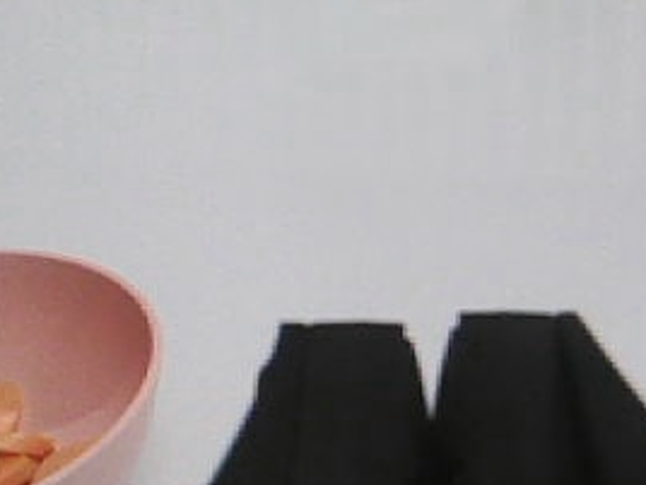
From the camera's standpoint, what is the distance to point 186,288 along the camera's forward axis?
501mm

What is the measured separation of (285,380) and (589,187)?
1.571 feet

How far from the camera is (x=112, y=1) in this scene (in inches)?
32.22

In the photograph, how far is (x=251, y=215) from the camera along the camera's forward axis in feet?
1.818

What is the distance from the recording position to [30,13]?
802 millimetres

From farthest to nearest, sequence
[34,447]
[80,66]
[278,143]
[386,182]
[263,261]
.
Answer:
[80,66]
[278,143]
[386,182]
[263,261]
[34,447]

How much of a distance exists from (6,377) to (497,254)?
211 mm

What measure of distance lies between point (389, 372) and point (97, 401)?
31.0 centimetres

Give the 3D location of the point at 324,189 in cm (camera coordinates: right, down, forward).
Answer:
(0.1, -2.5, 57.3)

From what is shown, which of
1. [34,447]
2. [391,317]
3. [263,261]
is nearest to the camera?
[34,447]

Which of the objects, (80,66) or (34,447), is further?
(80,66)

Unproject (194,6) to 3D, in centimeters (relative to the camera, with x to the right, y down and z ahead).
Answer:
(-8.9, -16.2, 81.0)

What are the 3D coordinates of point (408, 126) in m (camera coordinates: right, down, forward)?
(0.046, -0.061, 0.633)

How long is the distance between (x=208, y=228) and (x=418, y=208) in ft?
0.317

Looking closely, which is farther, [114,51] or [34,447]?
[114,51]

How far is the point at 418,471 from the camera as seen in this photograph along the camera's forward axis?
9.7cm

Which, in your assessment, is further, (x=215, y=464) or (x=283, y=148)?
(x=283, y=148)

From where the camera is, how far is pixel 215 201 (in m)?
0.566

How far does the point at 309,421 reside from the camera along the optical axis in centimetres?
10.2

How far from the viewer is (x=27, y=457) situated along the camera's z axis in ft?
1.313

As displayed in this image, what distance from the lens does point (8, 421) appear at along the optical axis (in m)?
0.412

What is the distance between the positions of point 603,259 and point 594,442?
0.429m

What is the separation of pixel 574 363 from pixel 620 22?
696 mm
